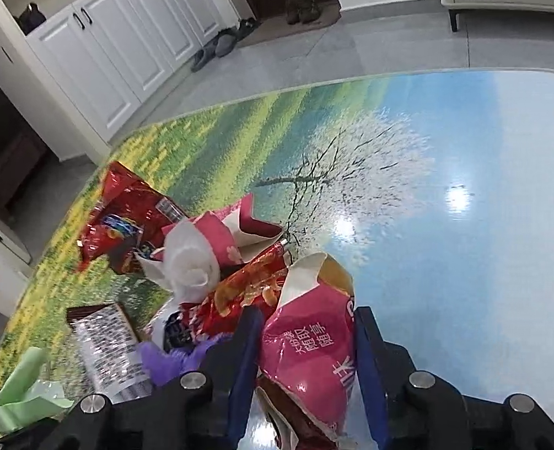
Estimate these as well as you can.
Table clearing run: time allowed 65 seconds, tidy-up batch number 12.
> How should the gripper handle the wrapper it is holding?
Keep a light but steady grip on it, because a thin wrapper can crumple or slip.
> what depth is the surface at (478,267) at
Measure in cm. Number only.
13.8
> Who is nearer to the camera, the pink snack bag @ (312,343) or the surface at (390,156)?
pink snack bag @ (312,343)
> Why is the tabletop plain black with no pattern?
It isn't; it has a colourful printed scene.
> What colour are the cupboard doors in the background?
The cupboard doors are white.
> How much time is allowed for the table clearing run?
The run is allowed 65 seconds.
